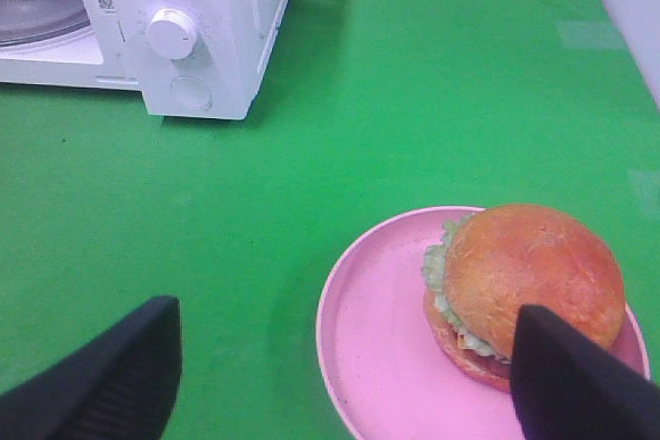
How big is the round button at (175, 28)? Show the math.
Physical size ~ 3.8 cm
Opposite edges: (159, 54), (185, 14)
Size in the image = sqrt((185 - 159)**2 + (54 - 14)**2) = 48 px
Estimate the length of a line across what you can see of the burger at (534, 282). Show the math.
Physical size ~ 11.4 cm
Opposite edges: (430, 327), (610, 250)
Size in the image = sqrt((610 - 430)**2 + (327 - 250)**2) = 196 px
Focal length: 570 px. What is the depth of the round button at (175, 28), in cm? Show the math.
Depth = focal length * physical size / size in the image = 570 * 3.8 / 48 = 45.1 cm
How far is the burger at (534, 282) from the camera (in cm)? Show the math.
Depth = focal length * physical size / size in the image = 570 * 11.4 / 196 = 33.2 cm
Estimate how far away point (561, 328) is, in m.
0.108
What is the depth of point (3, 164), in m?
0.488
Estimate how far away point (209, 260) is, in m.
0.420
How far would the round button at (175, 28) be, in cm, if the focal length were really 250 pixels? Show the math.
Depth = focal length * physical size / size in the image = 250 * 3.8 / 48 = 19.8 cm
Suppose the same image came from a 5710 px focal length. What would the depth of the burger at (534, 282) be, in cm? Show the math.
Depth = focal length * physical size / size in the image = 5710 * 11.4 / 196 = 332.1 cm
